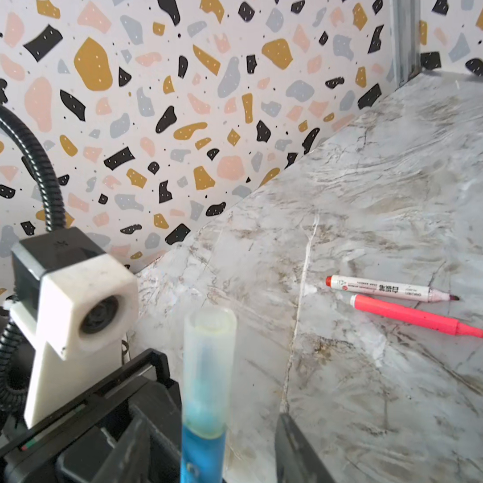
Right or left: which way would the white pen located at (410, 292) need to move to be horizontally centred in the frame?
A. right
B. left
B
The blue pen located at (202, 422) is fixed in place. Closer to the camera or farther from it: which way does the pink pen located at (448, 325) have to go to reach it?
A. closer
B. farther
A
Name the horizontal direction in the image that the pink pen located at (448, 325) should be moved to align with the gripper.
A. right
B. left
B
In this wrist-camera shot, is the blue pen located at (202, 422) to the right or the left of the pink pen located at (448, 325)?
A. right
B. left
B
